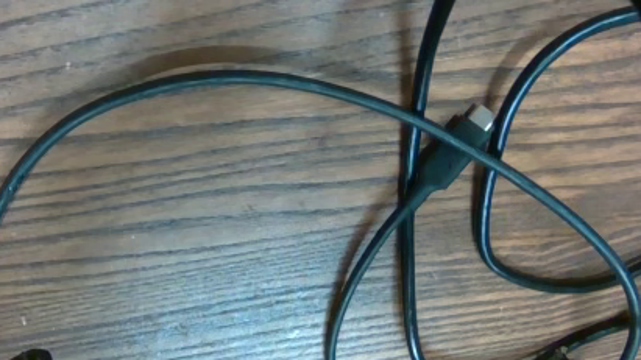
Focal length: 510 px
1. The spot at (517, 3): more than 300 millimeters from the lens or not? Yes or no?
no
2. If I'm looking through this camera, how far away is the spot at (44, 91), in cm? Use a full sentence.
In this image, the depth of the spot at (44, 91) is roughly 14.8 centimeters.
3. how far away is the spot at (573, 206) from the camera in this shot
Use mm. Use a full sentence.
The z-distance from the camera to the spot at (573, 206) is 189 millimeters.
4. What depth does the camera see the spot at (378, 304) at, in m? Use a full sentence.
From where the picture was taken, the spot at (378, 304) is about 0.190 meters away.
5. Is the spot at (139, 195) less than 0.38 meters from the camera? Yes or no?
yes
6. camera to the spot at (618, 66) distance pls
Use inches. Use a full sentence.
The spot at (618, 66) has a depth from the camera of 6.9 inches.
